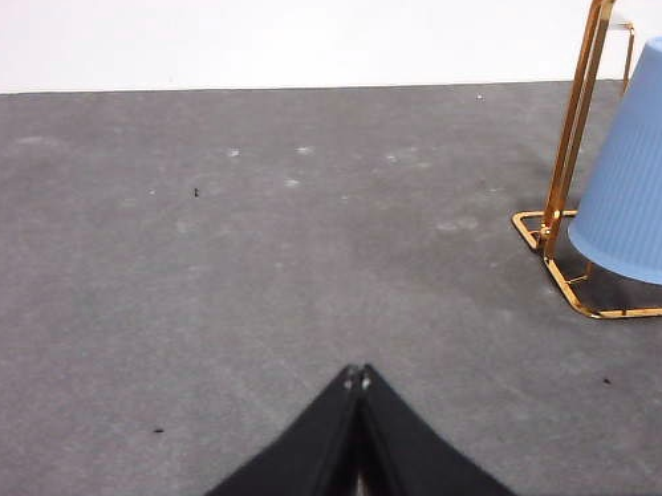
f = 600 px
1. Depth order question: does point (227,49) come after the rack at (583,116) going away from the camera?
yes
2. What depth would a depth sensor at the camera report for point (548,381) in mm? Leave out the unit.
301
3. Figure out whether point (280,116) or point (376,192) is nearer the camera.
point (376,192)
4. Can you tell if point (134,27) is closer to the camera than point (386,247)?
no
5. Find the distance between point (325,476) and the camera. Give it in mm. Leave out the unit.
85
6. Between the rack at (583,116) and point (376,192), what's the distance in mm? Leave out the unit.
176
